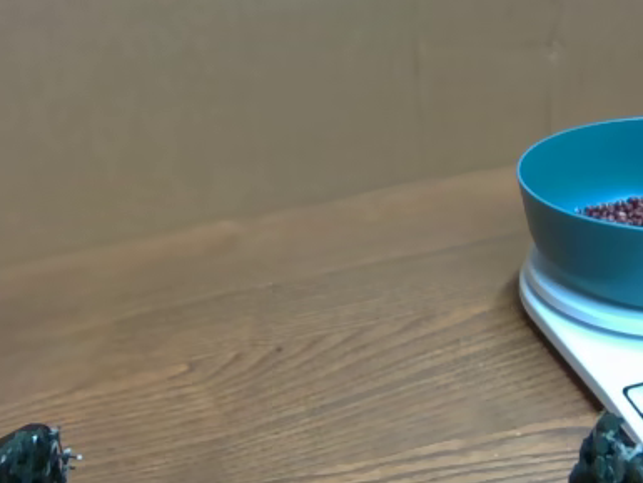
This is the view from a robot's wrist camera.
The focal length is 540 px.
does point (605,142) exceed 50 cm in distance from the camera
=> nope
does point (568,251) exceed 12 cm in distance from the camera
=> yep
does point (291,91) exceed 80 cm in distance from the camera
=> nope
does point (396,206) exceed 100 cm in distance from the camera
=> nope
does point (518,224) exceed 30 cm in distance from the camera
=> yep
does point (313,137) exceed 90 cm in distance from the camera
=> nope
